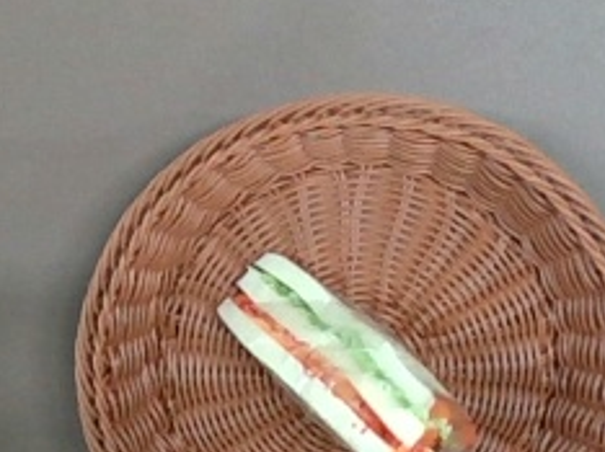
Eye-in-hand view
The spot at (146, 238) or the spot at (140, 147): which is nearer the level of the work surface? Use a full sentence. The one that's lower is the spot at (140, 147).
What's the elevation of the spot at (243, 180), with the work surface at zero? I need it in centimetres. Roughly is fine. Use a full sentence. Relative to the work surface, the height of the spot at (243, 180) is 3 cm.
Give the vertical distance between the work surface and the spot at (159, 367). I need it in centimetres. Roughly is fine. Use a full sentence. Relative to the work surface, the height of the spot at (159, 367) is 2 cm.
